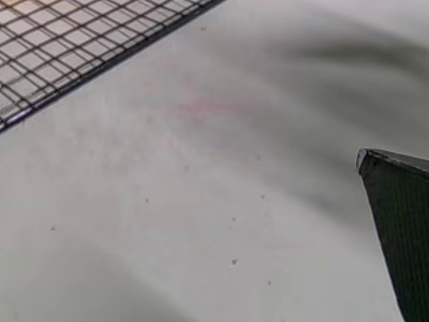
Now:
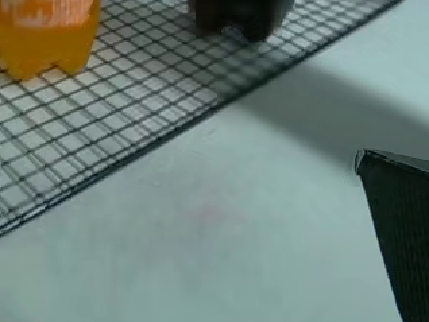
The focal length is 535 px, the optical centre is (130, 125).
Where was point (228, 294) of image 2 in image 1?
[227, 178]
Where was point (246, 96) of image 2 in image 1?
out of view
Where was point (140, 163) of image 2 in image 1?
[128, 62]
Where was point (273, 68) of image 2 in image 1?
out of view
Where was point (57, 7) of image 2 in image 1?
out of view
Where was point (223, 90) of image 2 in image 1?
out of view
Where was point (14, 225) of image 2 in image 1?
out of view
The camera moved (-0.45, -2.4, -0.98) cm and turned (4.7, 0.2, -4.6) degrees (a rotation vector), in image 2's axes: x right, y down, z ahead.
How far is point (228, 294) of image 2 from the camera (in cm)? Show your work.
Match in image 1: (227, 178)
Lens distortion: small
Corrected for the turn = (227, 178) rotated by (-4.7, -0.2, 4.6) degrees = (220, 230)
Parallax in y = 230 - 294 = -64 px
Pixels from centre = 230 - 125 = 105 px
Depth = (focal length * move down - pixels from centre * move ahead) / parallax = (535 * (-2.4) - 105 * (-0.98)) / (-64) = (-1284 - (-102.9)) / (-64) = -1181.1 / (-64) = 18.5 cm
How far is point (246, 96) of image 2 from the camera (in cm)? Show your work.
Match in image 1: out of view, so can't triangulate
Depth by eye ~ 27.4 cm
